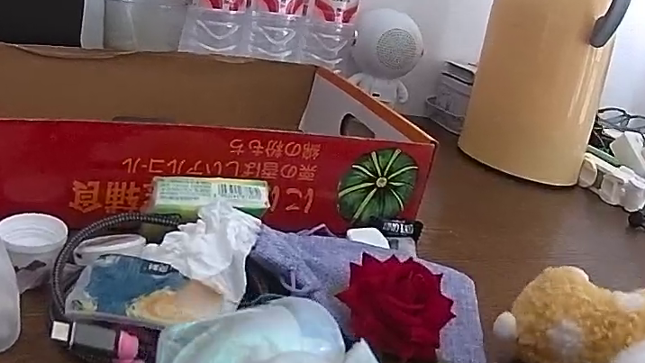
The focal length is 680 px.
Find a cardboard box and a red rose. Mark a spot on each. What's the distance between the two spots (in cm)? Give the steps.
Cardboard box: pixel (29, 129), depth ≈ 36.0 cm
Red rose: pixel (399, 307), depth ≈ 32.4 cm
Gap across the image ≈ 22.0 cm
Depth gap = 36.0 − 32.4 = 3.6 cm
Straight-line distance = √(gap across the image² + depth gap²) = √(22.0² + 3.6²) = 22.3 cm
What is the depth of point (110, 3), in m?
0.631
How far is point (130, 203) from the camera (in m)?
0.407
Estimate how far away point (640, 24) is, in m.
0.877
